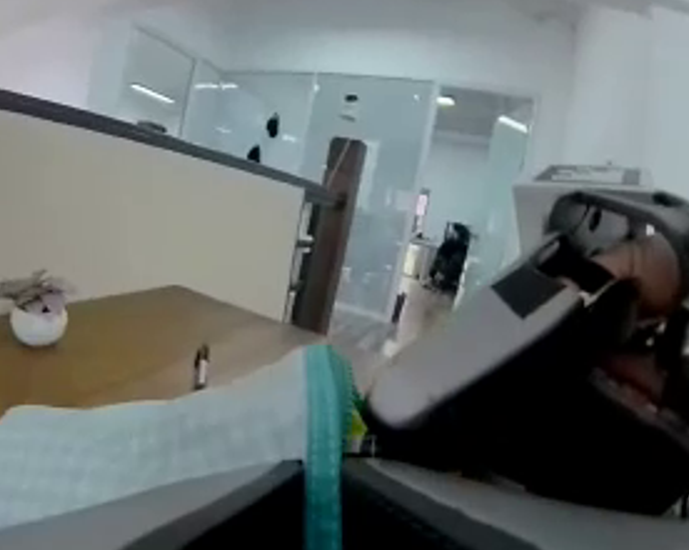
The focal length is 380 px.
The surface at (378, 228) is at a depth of 3.53 meters.
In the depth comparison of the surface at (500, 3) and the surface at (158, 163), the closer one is the surface at (158, 163).
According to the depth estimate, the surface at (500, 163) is 3.50 meters from the camera.
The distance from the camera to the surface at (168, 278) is 0.67 meters.
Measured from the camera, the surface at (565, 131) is 2.85 meters away.
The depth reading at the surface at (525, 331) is 0.10 meters.
